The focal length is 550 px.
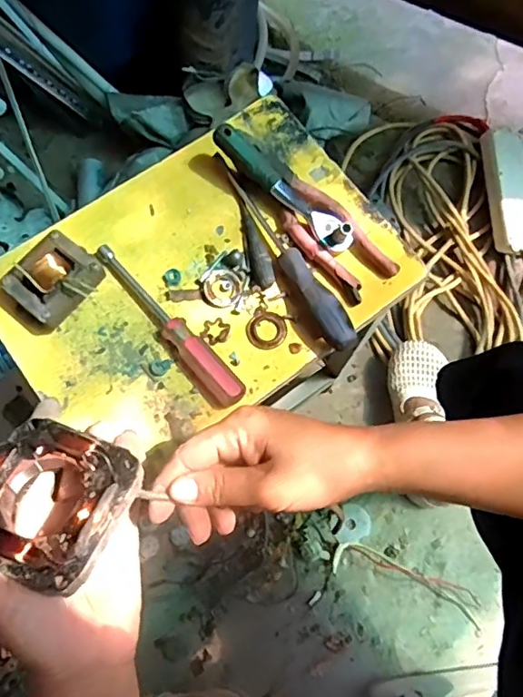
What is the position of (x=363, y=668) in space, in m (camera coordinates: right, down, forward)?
(0.142, 0.445, 0.772)

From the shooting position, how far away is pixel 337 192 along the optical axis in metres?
0.509

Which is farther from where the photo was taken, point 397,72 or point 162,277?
point 397,72

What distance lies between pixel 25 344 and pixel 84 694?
27.1 cm

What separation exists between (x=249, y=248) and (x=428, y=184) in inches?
24.00

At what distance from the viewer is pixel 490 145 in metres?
0.978

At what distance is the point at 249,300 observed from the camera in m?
0.477

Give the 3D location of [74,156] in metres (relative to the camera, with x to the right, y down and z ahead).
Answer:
(-0.352, -0.362, 1.046)

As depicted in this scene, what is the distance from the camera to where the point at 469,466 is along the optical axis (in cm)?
33.0

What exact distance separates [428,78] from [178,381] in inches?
39.00

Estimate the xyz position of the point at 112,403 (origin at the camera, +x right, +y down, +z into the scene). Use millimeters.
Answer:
(-120, 44, 447)

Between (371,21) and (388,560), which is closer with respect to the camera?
(388,560)

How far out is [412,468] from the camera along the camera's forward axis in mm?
329

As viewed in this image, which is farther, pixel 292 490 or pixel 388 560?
pixel 388 560

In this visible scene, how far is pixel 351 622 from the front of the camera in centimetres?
79.4

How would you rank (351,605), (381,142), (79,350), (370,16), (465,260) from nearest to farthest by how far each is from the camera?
(79,350) → (351,605) → (465,260) → (381,142) → (370,16)

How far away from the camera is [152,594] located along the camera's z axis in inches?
31.89

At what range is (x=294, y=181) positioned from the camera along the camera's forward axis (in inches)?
19.66

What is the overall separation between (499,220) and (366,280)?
1.912 feet

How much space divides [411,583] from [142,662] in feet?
1.310

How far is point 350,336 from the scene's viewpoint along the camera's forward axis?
44.6 centimetres

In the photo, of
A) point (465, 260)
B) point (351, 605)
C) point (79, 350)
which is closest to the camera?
point (79, 350)

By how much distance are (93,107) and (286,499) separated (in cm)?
89.2
